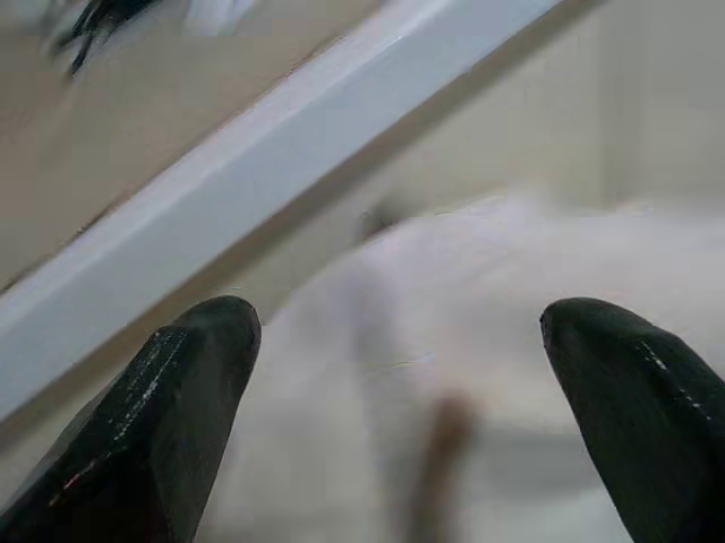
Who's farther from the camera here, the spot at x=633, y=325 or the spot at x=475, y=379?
spot at x=475, y=379
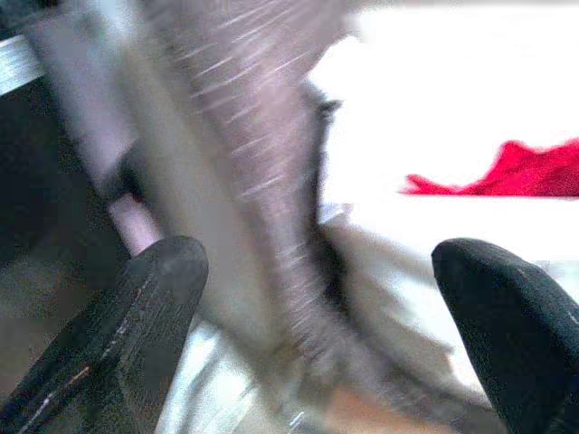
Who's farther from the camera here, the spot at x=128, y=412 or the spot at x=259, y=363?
spot at x=259, y=363
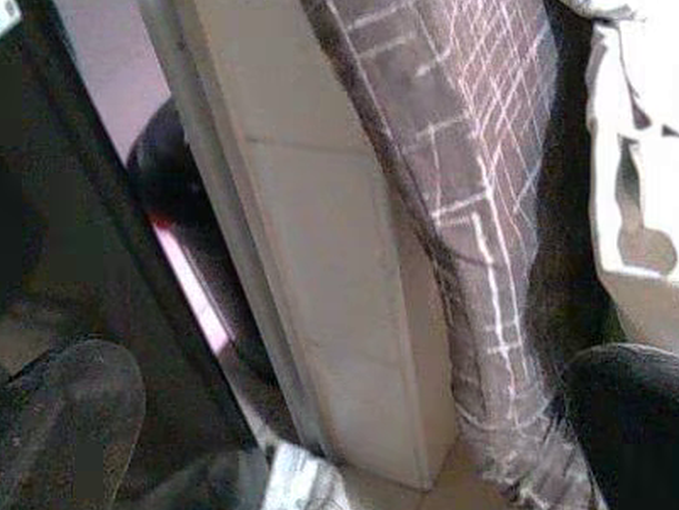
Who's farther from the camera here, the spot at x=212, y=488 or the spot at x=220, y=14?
spot at x=212, y=488
